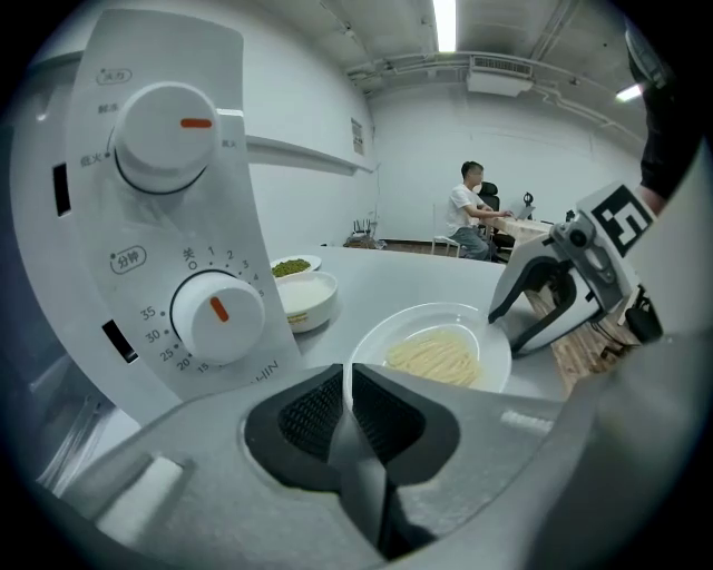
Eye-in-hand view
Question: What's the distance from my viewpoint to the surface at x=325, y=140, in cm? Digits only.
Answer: 157.4

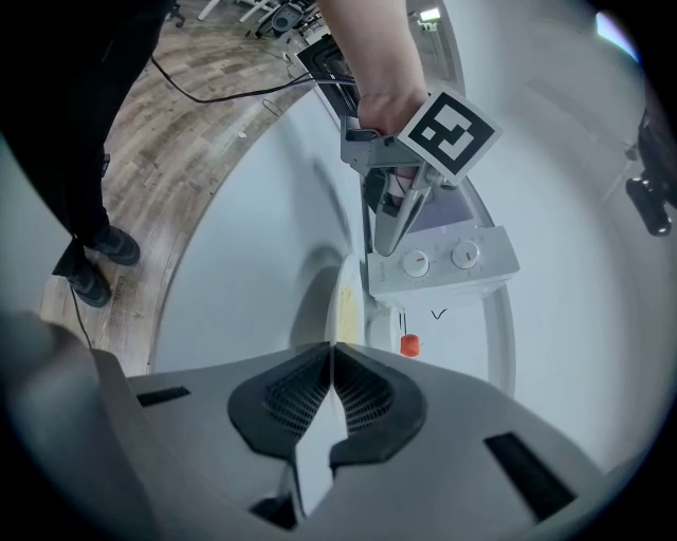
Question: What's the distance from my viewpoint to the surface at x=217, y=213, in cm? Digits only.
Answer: 8.8

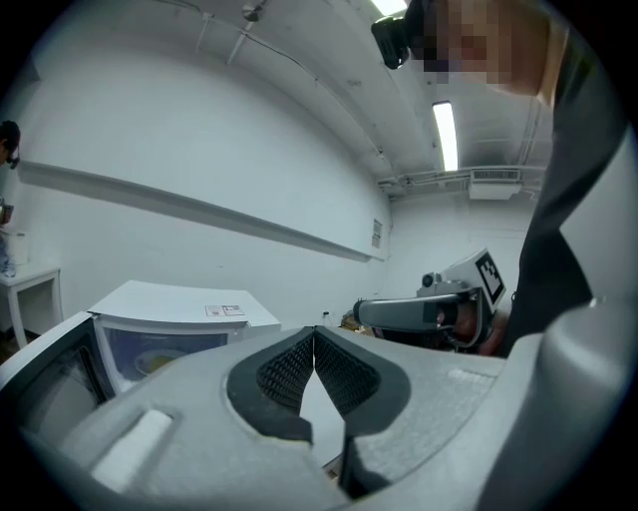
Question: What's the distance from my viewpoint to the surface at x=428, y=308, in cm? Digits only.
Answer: 11.7

